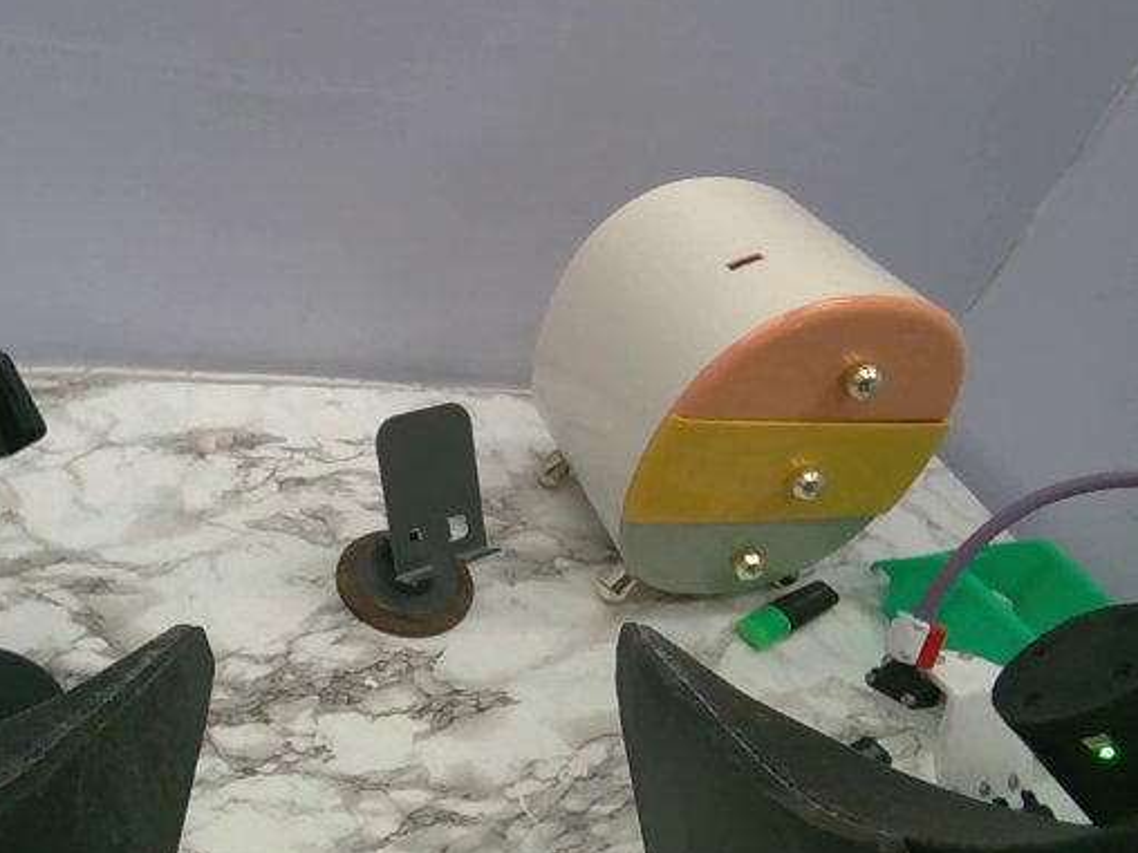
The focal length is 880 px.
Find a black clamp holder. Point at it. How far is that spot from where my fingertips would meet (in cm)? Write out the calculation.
Where the fingertips would meet: at (413, 646), depth: about 14.9 cm
Black clamp holder: at (404, 578), depth: about 53.5 cm
Ahead = object depth - fingertip depth = 53.5 - 14.9 = 38.6 cm
Right of the fingertips: about -2.3 cm
Down from the fingertips: about 0.8 cm
Total distance = sqrt(ahead^2 + right^2 + down^2) = sqrt(38.6^2 + (-2.3)^2 + 0.8^2) = 38.7 cm
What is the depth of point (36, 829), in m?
0.09
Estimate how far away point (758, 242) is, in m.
0.52
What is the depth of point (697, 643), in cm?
62.3
